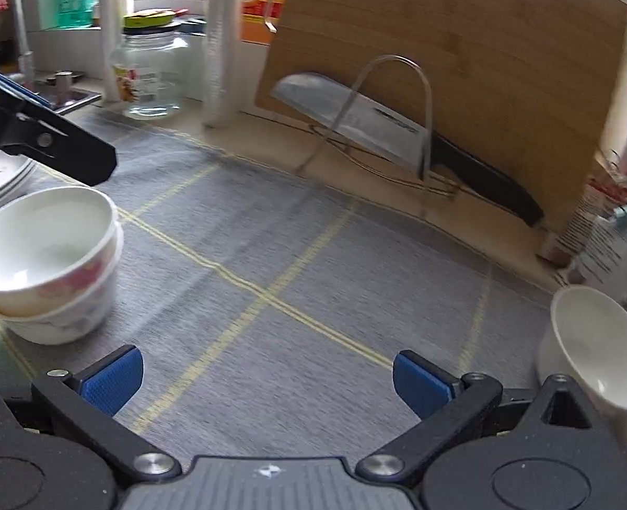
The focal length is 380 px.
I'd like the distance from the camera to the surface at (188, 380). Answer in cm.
Around 22.0 cm.
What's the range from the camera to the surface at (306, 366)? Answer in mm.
The surface at (306, 366) sits about 241 mm away.
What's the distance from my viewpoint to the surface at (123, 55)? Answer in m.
Somewhere near 0.436 m.
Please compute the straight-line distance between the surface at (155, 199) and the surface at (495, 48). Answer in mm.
357 mm or so.
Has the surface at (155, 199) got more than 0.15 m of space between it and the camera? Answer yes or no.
yes
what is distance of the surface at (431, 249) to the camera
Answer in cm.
The surface at (431, 249) sits about 34.9 cm away.
